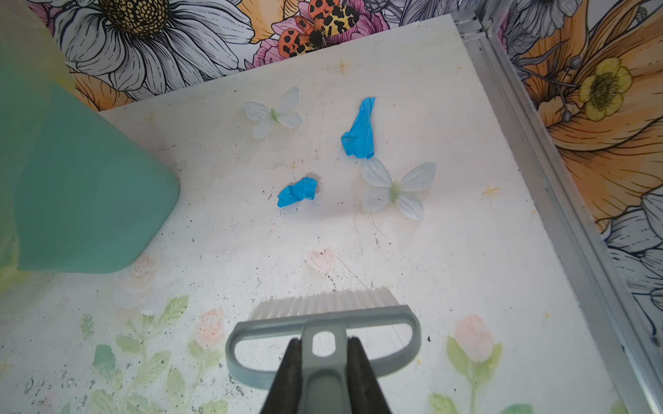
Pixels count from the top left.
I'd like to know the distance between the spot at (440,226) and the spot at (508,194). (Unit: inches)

3.9 inches

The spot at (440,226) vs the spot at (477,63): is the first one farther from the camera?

No

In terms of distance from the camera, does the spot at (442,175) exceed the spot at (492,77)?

No

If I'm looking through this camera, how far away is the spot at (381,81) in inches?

15.3 inches

